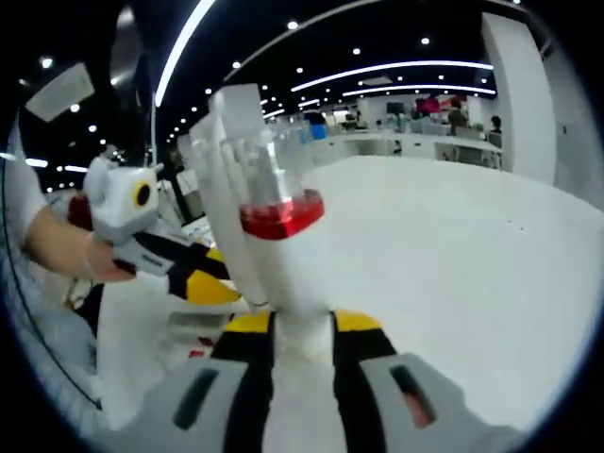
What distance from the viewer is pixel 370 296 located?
0.613 feet

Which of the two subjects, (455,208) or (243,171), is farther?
(455,208)

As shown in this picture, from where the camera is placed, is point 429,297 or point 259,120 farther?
point 259,120

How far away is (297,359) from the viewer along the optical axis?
138 mm

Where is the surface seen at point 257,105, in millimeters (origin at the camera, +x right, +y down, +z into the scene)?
(-1067, -2797, 3932)

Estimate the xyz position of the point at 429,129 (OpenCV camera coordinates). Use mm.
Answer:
(2050, -1533, 2434)

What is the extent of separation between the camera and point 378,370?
51mm

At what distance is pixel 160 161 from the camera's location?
19.04 inches

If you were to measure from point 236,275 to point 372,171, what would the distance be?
0.619 metres

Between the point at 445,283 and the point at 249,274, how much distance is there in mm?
203

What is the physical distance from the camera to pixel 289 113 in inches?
193.79

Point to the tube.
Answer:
[223, 190]

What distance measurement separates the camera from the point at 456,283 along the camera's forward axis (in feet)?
0.540

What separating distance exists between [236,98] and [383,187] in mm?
4492

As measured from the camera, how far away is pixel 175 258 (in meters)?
0.170

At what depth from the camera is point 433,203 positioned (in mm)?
346

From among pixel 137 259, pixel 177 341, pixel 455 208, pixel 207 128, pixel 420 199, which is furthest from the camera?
pixel 420 199

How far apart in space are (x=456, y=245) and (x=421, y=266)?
7.8 cm
